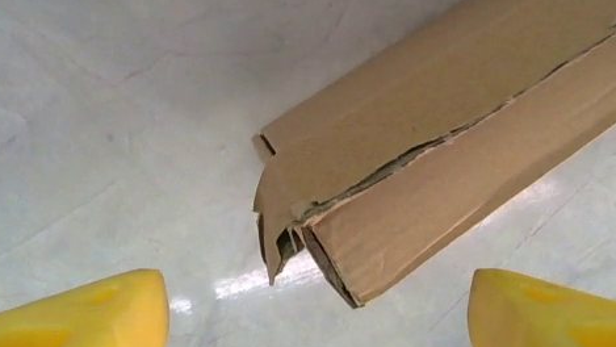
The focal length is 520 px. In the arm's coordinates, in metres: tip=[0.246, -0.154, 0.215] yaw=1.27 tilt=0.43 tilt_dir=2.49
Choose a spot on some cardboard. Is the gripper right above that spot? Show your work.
Cardboard: pixel (388, 164)
Spot straight below the gripper: (261, 151)
Error right in the image ~ 0.017 m
Error up in the image ~ 0.021 m (as if seen from straight overhead; perspective puts the point's pixel below the landing spot)
Image right, in the arm's axes = (cos(yaw), sin(yaw)) = (cos(1.27), sin(1.27)) = (0.296, 0.955)
Image up, in the arm's axes = (-sin(yaw), cos(yaw)) = (-0.955, 0.296)
Move = error right * image right + error up * image up = 0.017 * (0.296, 0.955) + 0.021 * (-0.955, 0.296) = (-0.015, 0.022) m
Target = tip + move = (0.246, -0.154) + (-0.015, 0.022) = (0.231, -0.132) m
Distance to move = sqrt((-0.015)**2 + 0.022**2) = 0.027 m
Lined up (within 0.02 m)? 0.027 >= 0.02, so no
